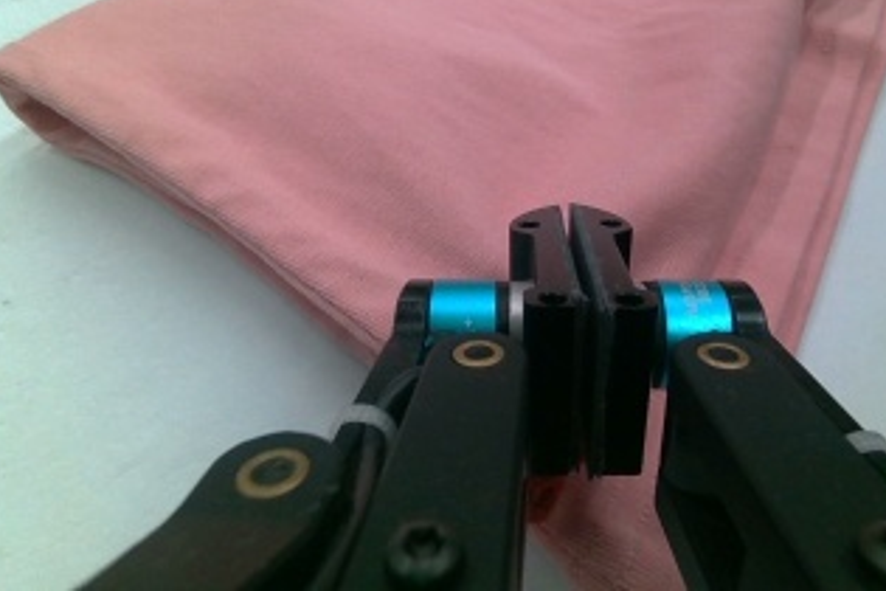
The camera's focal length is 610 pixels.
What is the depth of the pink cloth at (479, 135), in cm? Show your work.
Physical span ≈ 21.3 cm
Edge pixels: (43, 135), (862, 135)
Span in pixels = 862 - 43 = 819 px
Distance = focal length * physical span / span in pixels = 610 * 21.3 / 819 = 15.9 cm
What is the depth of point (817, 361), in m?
0.13
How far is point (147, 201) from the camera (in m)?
0.14
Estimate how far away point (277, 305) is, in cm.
12.9
